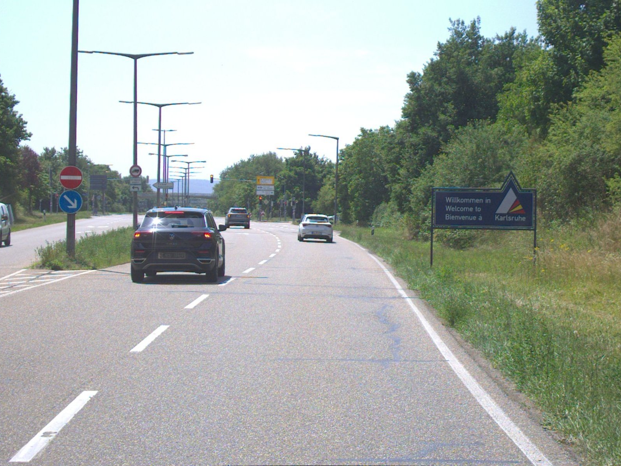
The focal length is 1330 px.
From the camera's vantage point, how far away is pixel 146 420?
9477mm

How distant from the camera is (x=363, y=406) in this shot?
33.7ft

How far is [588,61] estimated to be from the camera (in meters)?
50.7

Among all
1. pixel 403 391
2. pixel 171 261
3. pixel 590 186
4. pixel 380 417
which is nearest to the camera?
pixel 380 417

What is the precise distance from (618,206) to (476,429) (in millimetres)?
32391

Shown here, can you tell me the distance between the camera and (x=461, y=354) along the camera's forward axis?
14.1 m

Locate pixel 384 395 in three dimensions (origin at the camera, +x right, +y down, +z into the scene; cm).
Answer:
(60, 133, 1093)

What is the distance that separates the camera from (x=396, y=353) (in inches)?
558

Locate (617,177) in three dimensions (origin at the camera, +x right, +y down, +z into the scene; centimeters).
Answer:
(1036, -186, 4487)

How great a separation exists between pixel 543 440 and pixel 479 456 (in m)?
0.74

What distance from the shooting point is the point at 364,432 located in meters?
9.08

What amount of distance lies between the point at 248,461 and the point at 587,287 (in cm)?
1819

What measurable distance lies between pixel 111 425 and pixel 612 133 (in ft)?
126

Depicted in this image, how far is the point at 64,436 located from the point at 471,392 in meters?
3.79

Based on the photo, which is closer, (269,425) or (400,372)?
(269,425)

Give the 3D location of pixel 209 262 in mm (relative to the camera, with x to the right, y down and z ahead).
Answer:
(-1985, 575, 26151)

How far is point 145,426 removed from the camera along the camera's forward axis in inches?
364

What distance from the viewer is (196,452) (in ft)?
27.3

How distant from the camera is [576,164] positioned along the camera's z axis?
4524 centimetres

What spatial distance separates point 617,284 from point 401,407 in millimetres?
17201

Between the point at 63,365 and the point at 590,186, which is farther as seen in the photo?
the point at 590,186

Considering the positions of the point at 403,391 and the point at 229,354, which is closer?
the point at 403,391

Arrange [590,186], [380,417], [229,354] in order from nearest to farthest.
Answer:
[380,417], [229,354], [590,186]
